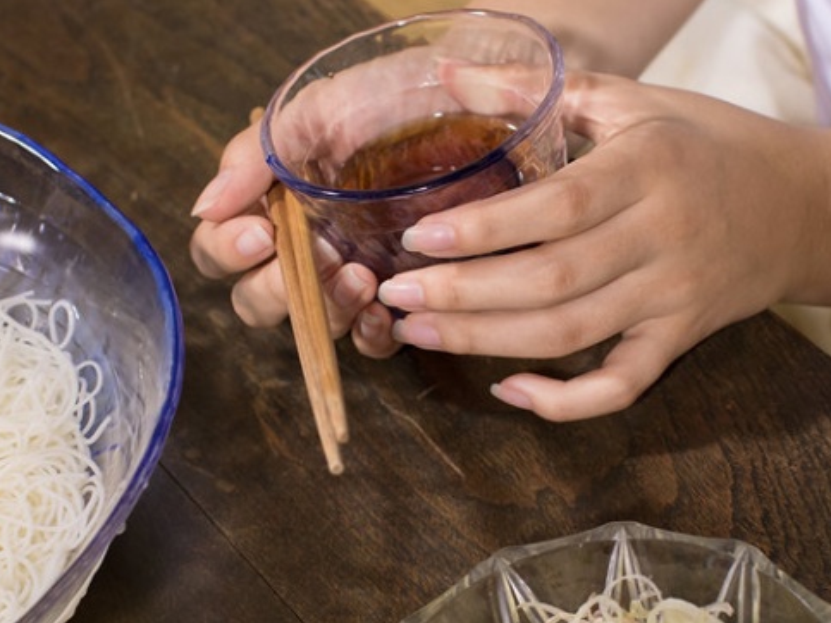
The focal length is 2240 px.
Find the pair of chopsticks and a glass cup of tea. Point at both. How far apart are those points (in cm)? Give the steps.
Pair of chopsticks: at (308, 320), depth: about 61.8 cm
Glass cup of tea: at (415, 124), depth: about 65.0 cm
Difference in the image plane: about 6.4 cm
Depth difference = 65.0 - 61.8 = 3.2 cm
Distance = sqrt(difference in the image plane^2 + depth difference^2) = sqrt(6.4^2 + 3.2^2) = 7.2 cm
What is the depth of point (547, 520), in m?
0.614
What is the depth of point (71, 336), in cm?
65.8
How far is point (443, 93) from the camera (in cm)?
65.2
